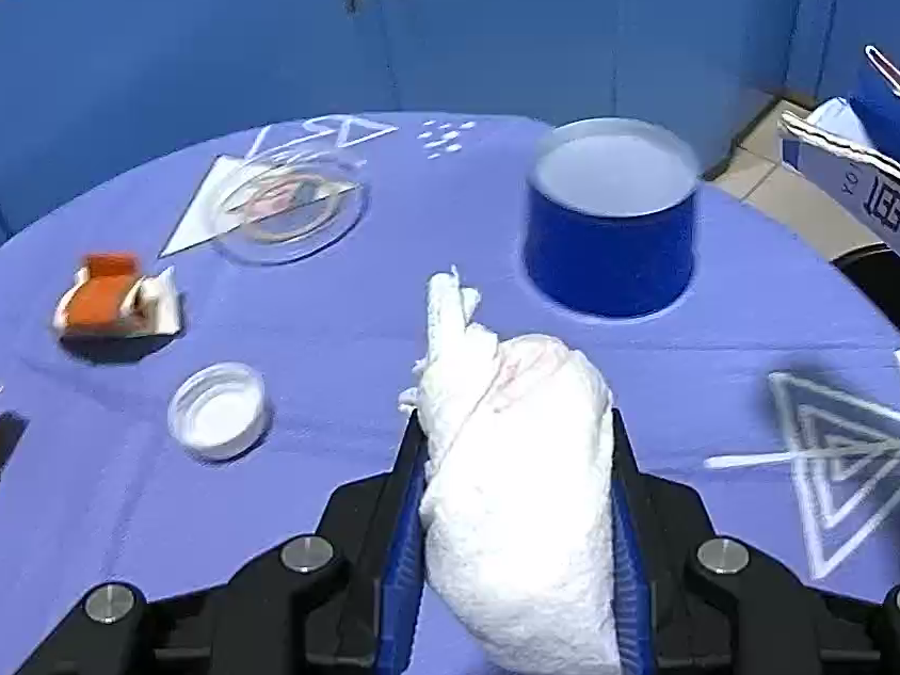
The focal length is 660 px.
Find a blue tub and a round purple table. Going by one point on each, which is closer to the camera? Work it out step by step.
Blue tub: at (612, 223), depth ~ 24.4 cm
Round purple table: at (2, 606), depth ~ 17.7 cm
Compare the depths: 17.7 < 24.4
Closer: round purple table
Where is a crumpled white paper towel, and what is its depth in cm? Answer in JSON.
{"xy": [517, 509], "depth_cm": 8.9}
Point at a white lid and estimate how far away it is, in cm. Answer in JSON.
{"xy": [220, 408], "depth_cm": 23.8}
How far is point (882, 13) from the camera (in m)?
1.165
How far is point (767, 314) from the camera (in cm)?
27.1
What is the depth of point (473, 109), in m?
0.723
